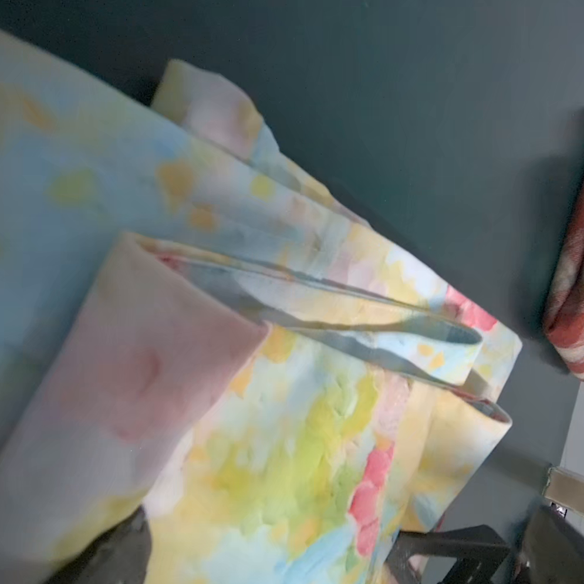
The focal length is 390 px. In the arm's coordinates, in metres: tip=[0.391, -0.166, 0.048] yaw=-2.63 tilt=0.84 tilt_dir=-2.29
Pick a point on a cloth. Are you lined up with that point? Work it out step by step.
Cloth: pixel (266, 457)
Going straight down, the gripper lands at: (266, 488)
Error right in the image ≈ 0.000 m
Error up in the image ≈ 0.009 m
Image right, in the arm's axes = (cos(yaw), sin(yaw)) = (cos(-2.63), sin(-2.63)) = (-0.872, -0.490)
Image up, in the arm's axes = (-sin(yaw), cos(yaw)) = (0.490, -0.872)
Move = error right × image right + error up × image up = 0.000 × (-0.872, -0.490) + 0.009 × (0.490, -0.872) = (0.004, -0.008) m
Target = tip + move = (0.391, -0.166) + (0.004, -0.008) = (0.395, -0.174) m
Length of the move = √(0.004² + (-0.008)²) = 0.009 m
Lined up (within 0.02 m)? 0.009 < 0.02, so yes
